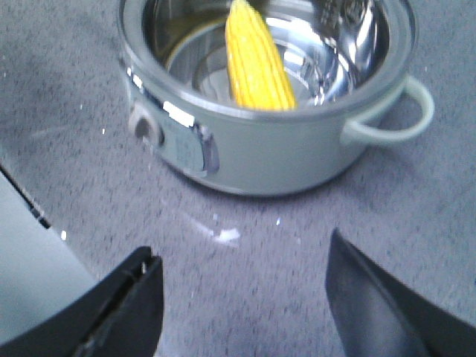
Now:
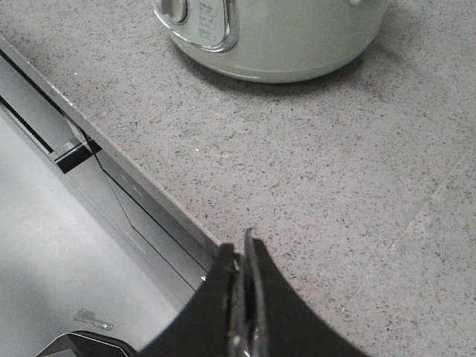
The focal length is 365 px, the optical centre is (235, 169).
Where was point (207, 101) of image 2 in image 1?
[189, 208]
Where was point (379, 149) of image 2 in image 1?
hidden
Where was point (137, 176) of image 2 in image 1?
hidden
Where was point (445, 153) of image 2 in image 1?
[437, 282]
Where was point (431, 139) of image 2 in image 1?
[423, 263]
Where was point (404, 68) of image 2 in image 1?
[399, 166]
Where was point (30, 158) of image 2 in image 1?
hidden
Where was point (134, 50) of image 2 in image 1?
[112, 141]
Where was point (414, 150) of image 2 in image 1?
[404, 277]
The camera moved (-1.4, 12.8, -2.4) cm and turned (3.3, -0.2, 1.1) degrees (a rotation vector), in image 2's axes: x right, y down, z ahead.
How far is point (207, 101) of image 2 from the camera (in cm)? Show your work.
Same point in image 1: (189, 208)
Lens distortion: small
Corrected for the turn = (189, 208) rotated by (-3.3, 0.2, -1.1) degrees = (191, 230)
Shift in y = 230 - 101 = 129 px
Pixels from centre = 230 - 169 = 61 px
Depth = (focal length · move down - pixels from centre · move ahead) / shift = (365 · 12.8 - 61 · (-2.4)) / 129 = (4672 - (-146.4)) / 129 = 4818.4 / 129 = 37.4 cm
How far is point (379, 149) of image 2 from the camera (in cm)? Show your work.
Same point in image 1: hidden, so can't triangulate
Depth ≈ 34.2 cm
